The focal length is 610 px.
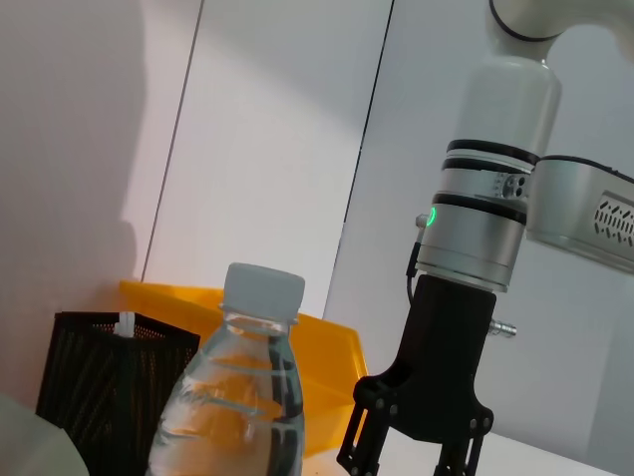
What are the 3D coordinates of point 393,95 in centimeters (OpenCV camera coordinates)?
(11.7, -21.9, 93.7)

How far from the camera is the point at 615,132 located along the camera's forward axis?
813 mm

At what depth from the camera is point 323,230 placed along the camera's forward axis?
0.895m

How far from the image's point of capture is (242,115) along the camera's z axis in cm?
69.5

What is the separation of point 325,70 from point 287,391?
0.654 meters

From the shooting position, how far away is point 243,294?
0.233m

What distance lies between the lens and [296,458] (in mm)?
235

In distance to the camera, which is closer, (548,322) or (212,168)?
(212,168)

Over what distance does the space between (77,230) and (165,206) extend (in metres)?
0.105

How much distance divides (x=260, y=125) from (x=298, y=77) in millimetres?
95

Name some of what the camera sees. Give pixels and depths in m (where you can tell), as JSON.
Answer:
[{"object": "bottle", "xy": [238, 393], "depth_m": 0.226}, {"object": "yellow trash can", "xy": [322, 348], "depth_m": 0.586}, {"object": "black mesh pen holder", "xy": [109, 378]}]

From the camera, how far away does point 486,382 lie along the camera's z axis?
0.843 m

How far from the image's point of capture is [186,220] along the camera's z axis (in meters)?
0.648

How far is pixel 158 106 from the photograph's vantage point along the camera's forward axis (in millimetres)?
589

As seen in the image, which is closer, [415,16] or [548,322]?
[548,322]

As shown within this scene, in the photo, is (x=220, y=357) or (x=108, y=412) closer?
(x=220, y=357)

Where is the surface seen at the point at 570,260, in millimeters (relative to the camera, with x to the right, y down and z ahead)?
(337, 31, 818)

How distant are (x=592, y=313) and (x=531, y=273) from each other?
9.0 centimetres
